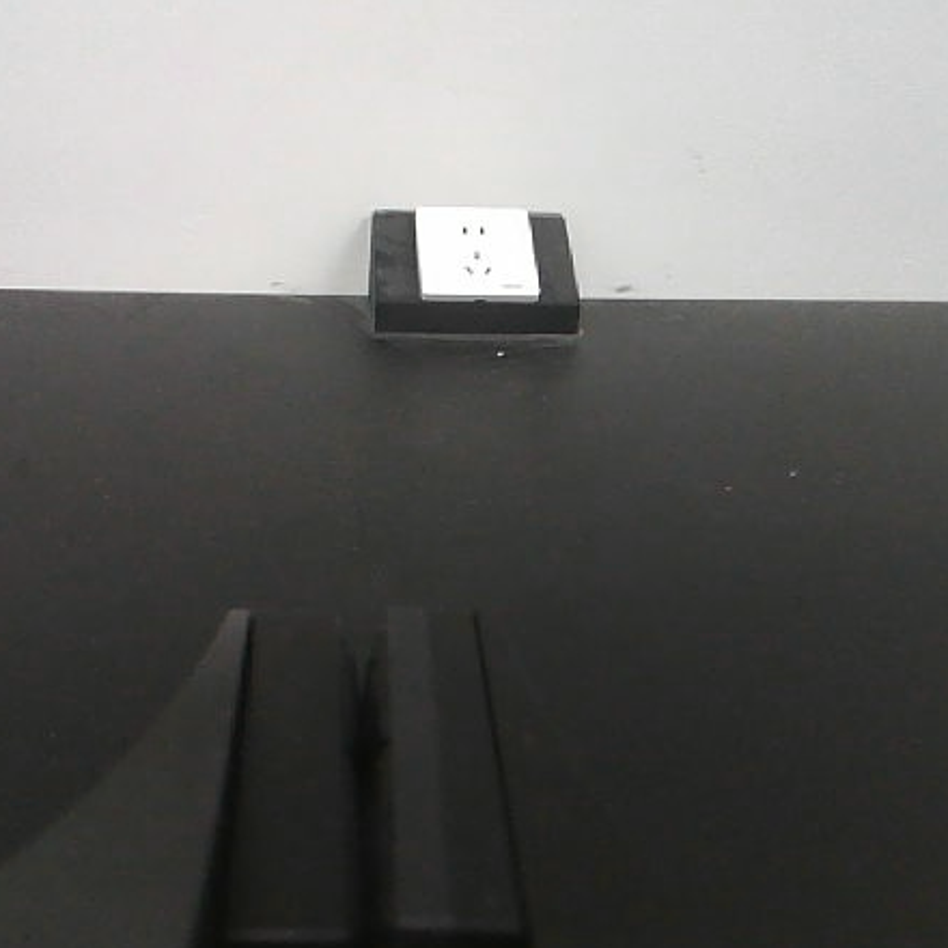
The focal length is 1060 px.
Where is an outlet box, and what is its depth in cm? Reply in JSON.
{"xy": [477, 255], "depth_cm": 76.4}
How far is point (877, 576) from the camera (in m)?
0.475
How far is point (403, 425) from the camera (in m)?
0.607
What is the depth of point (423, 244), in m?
0.770
